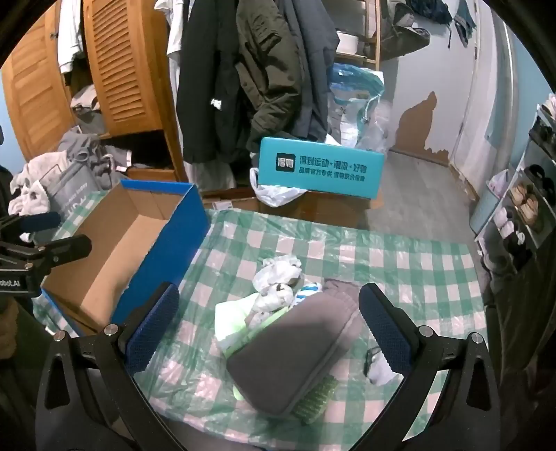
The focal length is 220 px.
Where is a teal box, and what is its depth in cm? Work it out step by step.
Location: (319, 168)
Opposite edges: (316, 191), (323, 143)
Span in pixels = sqrt((323 - 316)^2 + (191 - 143)^2) = 49 px
Actual span: about 13.1 cm
Distance from the camera = focal length * actual span / span in pixels = 220 * 13.1 / 49 = 58.8 cm
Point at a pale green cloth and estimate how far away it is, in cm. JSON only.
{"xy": [229, 321], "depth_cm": 29.8}
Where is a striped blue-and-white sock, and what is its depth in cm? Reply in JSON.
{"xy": [308, 289], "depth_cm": 29.7}
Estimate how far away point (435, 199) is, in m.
1.037
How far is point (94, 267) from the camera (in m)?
0.345
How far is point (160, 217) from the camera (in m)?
0.448
